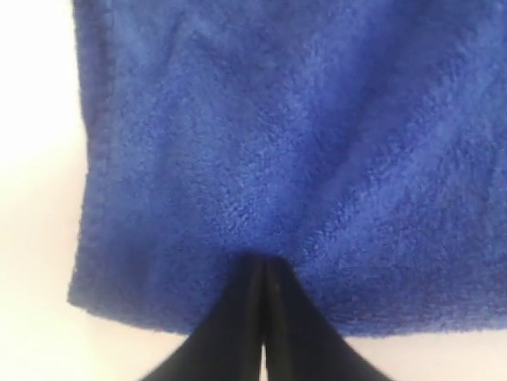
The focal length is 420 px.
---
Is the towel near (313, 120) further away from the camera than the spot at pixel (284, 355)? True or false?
true

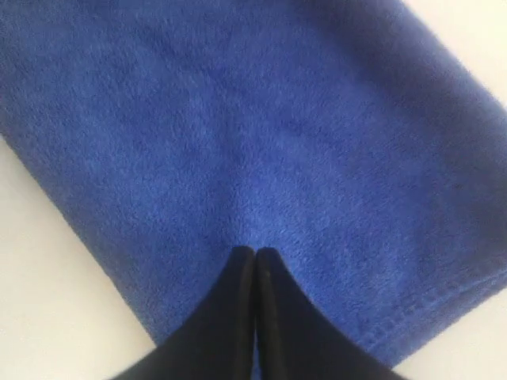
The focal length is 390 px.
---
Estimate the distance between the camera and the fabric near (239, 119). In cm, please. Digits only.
15.8

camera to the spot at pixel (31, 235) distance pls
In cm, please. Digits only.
16.1

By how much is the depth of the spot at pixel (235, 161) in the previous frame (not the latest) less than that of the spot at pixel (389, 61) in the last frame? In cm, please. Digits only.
5.0

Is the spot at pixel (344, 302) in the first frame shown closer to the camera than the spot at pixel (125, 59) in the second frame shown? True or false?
true

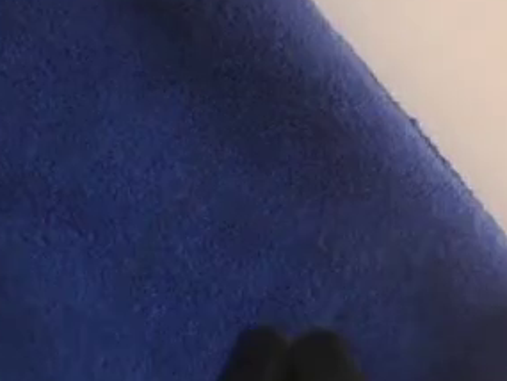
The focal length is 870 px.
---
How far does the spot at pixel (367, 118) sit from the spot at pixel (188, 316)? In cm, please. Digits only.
4.8

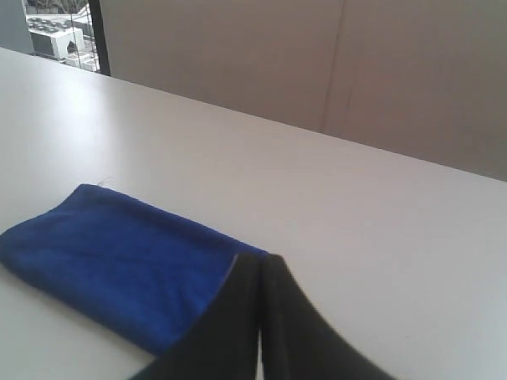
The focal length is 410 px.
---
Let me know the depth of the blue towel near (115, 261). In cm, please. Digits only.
49.6

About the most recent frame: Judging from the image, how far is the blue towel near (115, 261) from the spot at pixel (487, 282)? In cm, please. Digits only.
44.7

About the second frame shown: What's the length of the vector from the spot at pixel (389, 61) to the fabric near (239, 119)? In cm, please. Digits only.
6.6

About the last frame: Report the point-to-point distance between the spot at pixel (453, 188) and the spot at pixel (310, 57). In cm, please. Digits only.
53.9

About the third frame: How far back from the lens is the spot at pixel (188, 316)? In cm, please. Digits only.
15.7

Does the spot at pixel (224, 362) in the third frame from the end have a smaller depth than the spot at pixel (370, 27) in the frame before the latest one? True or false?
true

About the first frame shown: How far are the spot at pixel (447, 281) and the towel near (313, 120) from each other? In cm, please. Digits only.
5.3

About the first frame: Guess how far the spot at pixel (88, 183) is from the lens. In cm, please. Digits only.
12.1

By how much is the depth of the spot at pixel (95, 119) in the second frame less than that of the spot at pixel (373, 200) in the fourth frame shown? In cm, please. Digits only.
47.0

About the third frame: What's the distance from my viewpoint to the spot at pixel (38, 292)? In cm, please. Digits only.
15.5

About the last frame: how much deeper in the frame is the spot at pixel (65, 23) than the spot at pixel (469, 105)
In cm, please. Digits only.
302.3

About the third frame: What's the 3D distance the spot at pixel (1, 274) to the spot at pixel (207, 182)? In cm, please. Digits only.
3.9

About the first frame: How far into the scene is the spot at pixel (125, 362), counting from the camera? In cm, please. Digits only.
13.3

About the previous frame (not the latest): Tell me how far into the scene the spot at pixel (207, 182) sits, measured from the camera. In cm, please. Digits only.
15.9

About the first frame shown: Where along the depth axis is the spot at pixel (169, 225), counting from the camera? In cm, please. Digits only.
11.9

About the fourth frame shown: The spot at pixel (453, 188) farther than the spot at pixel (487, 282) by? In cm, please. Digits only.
15.6

